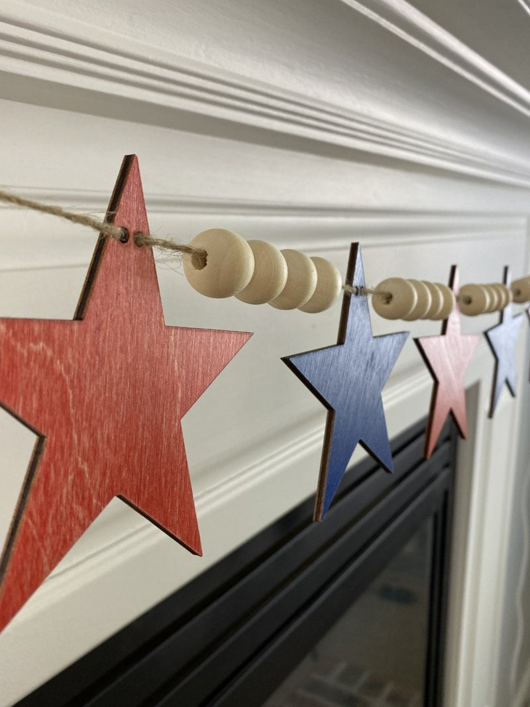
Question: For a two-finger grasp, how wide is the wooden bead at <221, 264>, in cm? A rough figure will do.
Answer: My estimate is 2cm.

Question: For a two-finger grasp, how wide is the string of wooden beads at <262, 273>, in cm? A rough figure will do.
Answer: My estimate is 2cm.

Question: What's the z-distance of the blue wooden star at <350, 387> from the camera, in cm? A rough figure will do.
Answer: Approximately 35cm.

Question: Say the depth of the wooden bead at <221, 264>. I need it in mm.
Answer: The depth is 271mm.

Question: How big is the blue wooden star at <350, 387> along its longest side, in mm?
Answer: I make the blue wooden star at <350, 387> about 109mm.

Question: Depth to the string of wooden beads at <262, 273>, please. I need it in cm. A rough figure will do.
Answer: 29cm, roughly.

